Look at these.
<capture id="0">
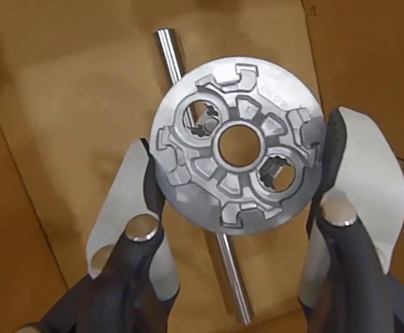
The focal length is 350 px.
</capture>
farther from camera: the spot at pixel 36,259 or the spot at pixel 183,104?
the spot at pixel 36,259
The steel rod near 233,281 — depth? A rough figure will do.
279 millimeters
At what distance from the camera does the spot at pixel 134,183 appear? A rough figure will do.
109 millimeters
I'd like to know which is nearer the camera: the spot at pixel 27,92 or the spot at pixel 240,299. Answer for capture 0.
the spot at pixel 27,92
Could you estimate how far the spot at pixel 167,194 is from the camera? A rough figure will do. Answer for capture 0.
118 millimeters
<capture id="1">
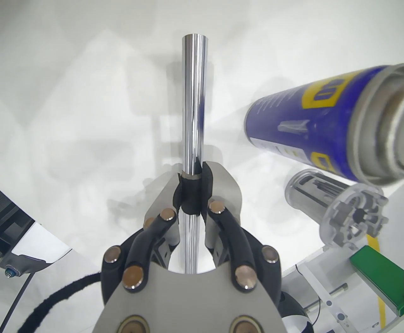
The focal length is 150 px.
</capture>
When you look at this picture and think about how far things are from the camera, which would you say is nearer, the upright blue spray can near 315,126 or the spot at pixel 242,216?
the upright blue spray can near 315,126
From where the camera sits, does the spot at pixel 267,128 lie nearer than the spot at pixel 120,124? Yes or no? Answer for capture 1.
yes
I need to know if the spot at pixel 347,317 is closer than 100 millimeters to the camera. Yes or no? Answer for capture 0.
yes
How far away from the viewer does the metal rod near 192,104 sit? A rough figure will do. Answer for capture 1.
102 millimeters
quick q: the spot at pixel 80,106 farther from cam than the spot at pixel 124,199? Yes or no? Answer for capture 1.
no
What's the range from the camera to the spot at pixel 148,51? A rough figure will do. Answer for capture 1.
113 millimeters
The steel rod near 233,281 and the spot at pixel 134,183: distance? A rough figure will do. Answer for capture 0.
194 millimeters
